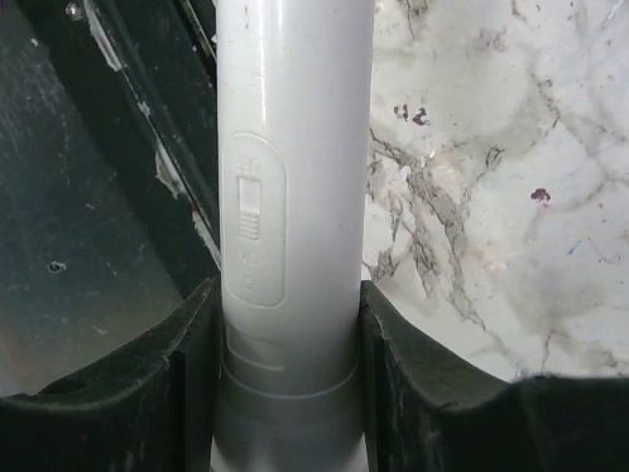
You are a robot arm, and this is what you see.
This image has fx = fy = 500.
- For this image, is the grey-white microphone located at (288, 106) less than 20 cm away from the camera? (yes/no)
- yes
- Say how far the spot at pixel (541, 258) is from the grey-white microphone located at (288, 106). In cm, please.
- 22.7 cm
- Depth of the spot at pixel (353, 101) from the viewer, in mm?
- 115 mm
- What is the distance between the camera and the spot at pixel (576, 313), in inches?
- 11.5 in
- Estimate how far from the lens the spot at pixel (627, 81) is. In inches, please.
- 9.2 in
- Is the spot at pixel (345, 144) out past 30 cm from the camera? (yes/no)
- no
